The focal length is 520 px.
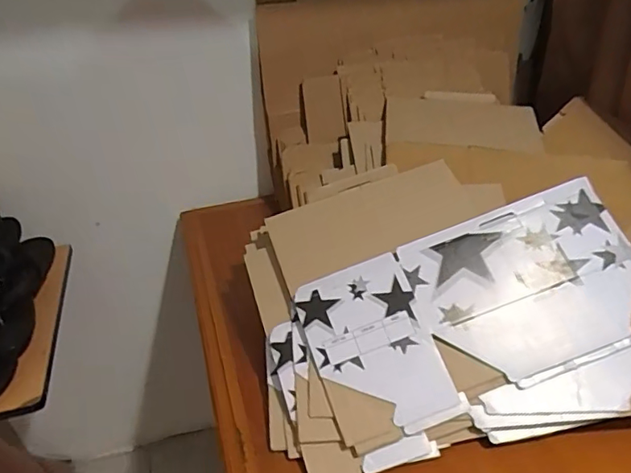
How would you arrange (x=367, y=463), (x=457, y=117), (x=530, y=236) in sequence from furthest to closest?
1. (x=457, y=117)
2. (x=530, y=236)
3. (x=367, y=463)

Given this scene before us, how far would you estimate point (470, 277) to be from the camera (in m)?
0.646

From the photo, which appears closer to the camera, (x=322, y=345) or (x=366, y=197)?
(x=322, y=345)

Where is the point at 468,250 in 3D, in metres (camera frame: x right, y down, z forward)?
(0.194, 0.018, 0.658)

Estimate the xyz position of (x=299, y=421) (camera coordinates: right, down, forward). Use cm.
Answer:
(-1.8, 21.7, 60.8)

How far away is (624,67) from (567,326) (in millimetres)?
489

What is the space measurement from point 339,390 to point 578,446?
11.31 inches

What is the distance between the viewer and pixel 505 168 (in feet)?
2.837

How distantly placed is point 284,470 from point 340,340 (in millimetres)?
161

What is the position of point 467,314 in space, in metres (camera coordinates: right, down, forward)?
(0.184, 0.094, 0.632)

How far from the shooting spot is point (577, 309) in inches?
24.70

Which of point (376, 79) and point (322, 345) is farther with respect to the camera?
point (376, 79)

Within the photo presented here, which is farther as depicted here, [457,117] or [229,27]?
[457,117]

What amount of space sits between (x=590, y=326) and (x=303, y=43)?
66.3 cm

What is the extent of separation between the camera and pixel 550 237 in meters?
0.657

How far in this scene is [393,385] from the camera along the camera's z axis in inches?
23.76

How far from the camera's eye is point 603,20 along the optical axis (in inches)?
35.11

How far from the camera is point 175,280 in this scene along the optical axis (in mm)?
1231

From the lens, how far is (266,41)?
95.5cm

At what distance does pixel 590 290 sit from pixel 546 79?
0.529 m

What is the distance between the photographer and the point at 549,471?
1.935 ft

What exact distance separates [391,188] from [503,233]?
17.1 centimetres

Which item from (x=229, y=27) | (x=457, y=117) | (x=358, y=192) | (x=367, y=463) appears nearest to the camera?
(x=367, y=463)
